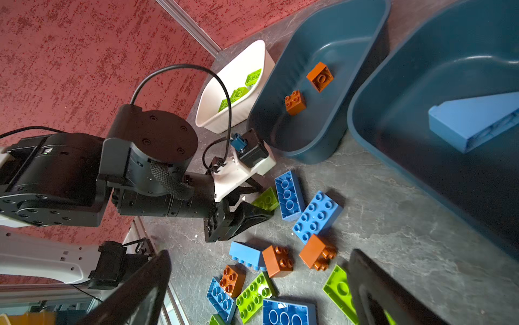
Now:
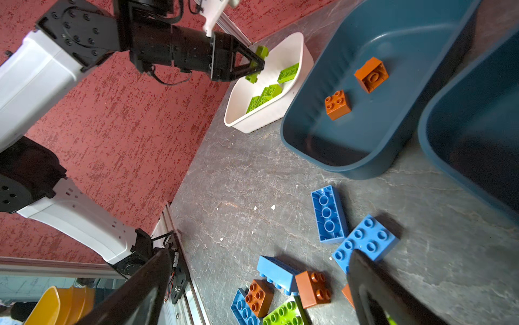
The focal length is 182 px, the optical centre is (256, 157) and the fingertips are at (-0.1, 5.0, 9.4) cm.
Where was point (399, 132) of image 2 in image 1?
[337, 121]
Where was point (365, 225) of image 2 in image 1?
[316, 199]
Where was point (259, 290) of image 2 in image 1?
[232, 273]
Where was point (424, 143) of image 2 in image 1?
[351, 128]
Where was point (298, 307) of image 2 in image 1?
[266, 280]
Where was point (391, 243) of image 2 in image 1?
[335, 211]
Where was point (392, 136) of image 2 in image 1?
[330, 123]
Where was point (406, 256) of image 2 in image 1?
[347, 220]
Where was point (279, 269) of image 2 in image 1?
[248, 249]
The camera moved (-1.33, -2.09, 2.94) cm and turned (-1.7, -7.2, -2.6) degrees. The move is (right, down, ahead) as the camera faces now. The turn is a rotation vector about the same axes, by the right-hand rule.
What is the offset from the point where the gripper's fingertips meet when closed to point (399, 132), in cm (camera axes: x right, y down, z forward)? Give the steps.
Match in image 1: (337, 121)
Lens distortion: small
With the camera's turn undone = (337, 121) rotated by (1.7, 7.2, 2.6) degrees = (369, 117)
Disparity in x = 369 − 399 = -30 px
Pixels from centre = 369 − 256 = 113 px
Depth = (focal length × move right − pixels from centre × move ahead) / disparity = (182 × (-1.33) − 113 × 2.94) / (-30) = (-242.06 − 332.22) / (-30) = -574.28 / (-30) = 19.1 cm
Right of the camera ≈ 15.1 cm
Down from the camera ≈ -2.5 cm
Offset = (right, down, depth) − fingertips = (15.1, -2.5, 19.1) − (-0.1, 5.0, 9.4) = (15.2, -7.5, 9.7) cm
Between the fingers? no
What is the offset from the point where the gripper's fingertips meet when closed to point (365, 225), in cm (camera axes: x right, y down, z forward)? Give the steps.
Match in image 1: (316, 199)
Lens distortion: small
With the camera's turn undone = (316, 199) rotated by (1.7, 7.2, 2.6) degrees = (340, 199)
Disparity in y = 199 − 225 = -26 px
Pixels from centre = 199 − 157 = 42 px
Depth = (focal length × move down − pixels from centre × move ahead) / disparity = (182 × (-2.09) − 42 × 2.94) / (-26) = (-380.38 − 123.48) / (-26) = -503.86 / (-26) = 19.4 cm
Right of the camera ≈ 11.7 cm
Down from the camera ≈ 6.7 cm
Offset = (right, down, depth) − fingertips = (11.7, 6.7, 19.4) − (-0.1, 5.0, 9.4) = (11.8, 1.7, 10.0) cm
Between the fingers? no
